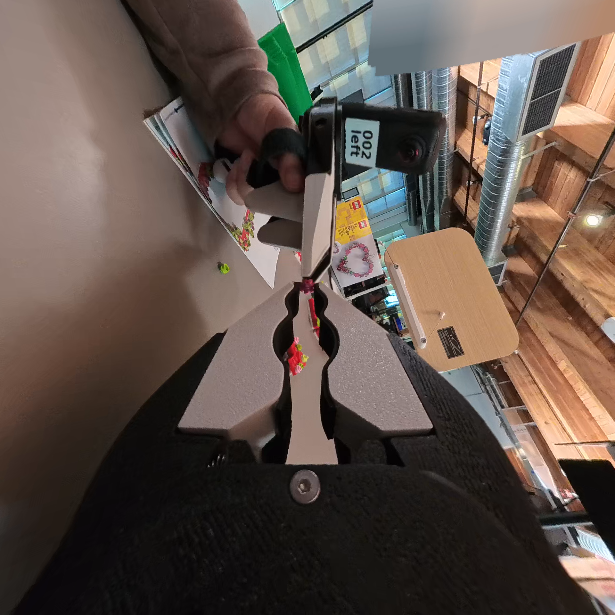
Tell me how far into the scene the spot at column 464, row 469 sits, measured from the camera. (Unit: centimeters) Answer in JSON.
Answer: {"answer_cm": 5.6}
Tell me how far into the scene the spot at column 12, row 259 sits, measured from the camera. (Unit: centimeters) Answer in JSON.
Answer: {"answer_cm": 8.5}
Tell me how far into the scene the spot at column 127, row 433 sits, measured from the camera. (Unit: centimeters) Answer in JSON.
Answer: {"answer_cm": 6.4}
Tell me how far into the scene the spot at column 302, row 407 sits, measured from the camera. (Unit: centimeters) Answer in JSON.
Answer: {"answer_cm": 26.3}
